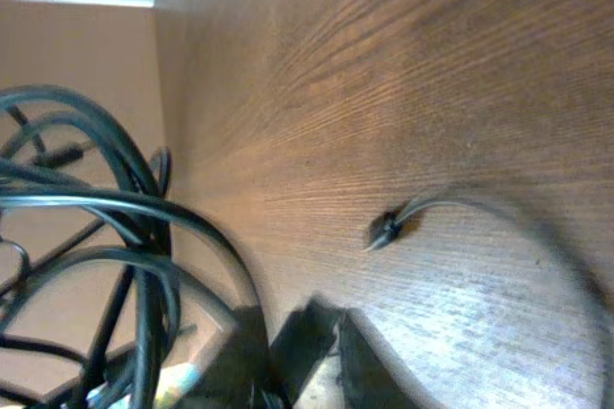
Measured along the approach axis, the fingertips are short of the small plug seen at (383, 230) by 11.8 centimetres.
Measured left/right from the fingertips, the small plug seen at (383, 230) sits 4.1 centimetres right.
